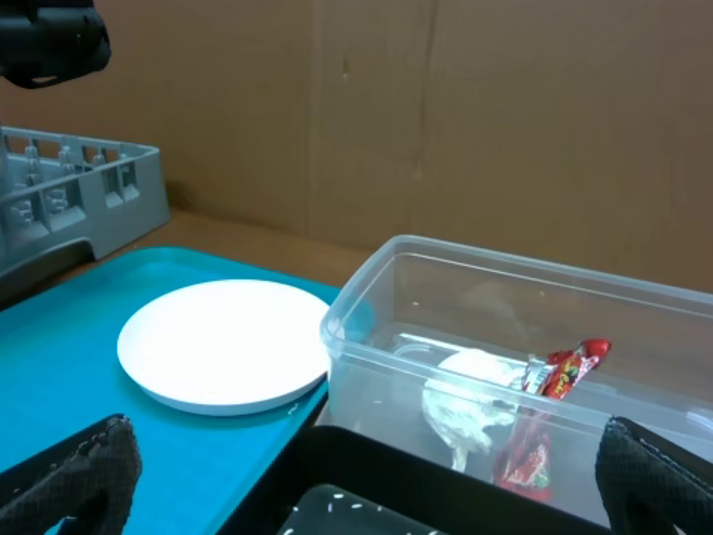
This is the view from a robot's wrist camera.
Taken left-right from the claw, the teal plastic tray at [18, 379] is located 272 mm to the left.
The gripper's remaining advance to be level with the teal plastic tray at [18, 379] is 227 mm.
